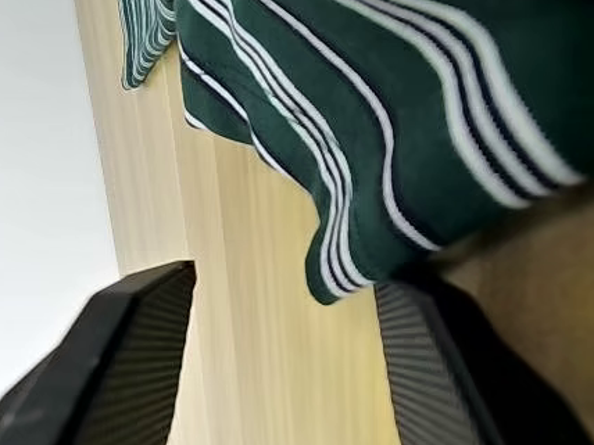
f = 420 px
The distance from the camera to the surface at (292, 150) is 11.5 cm.
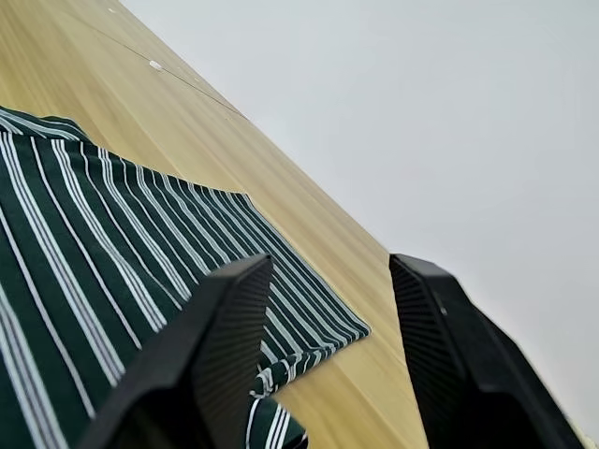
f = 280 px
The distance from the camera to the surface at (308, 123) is 70.1 cm.
